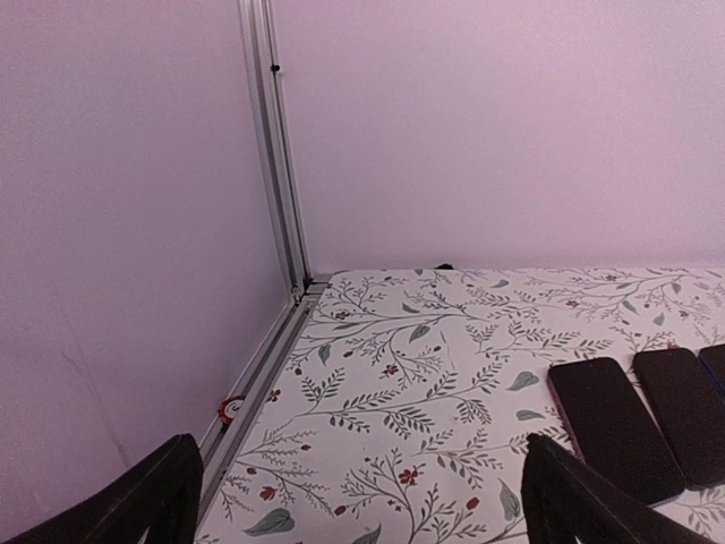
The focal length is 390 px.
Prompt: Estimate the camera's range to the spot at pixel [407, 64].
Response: 40.8 cm

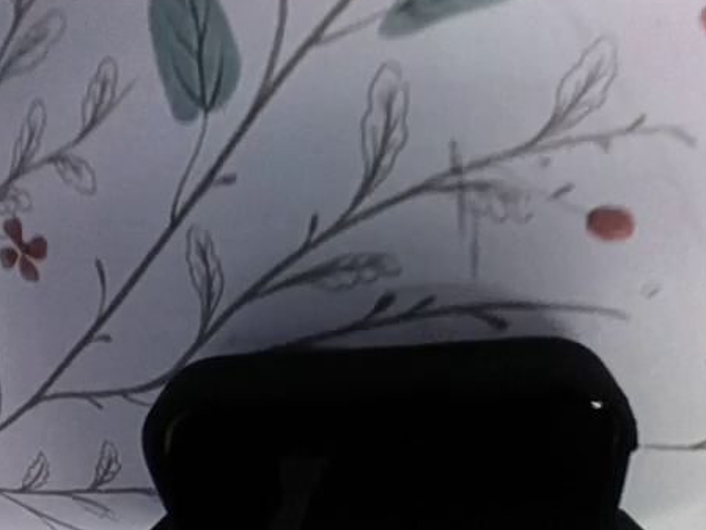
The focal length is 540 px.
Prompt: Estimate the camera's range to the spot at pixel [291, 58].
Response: 7.3 cm

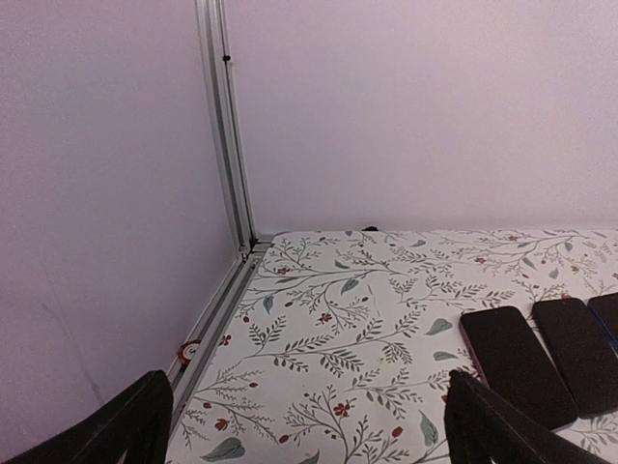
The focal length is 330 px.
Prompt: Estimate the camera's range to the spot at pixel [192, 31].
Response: 37.4 cm

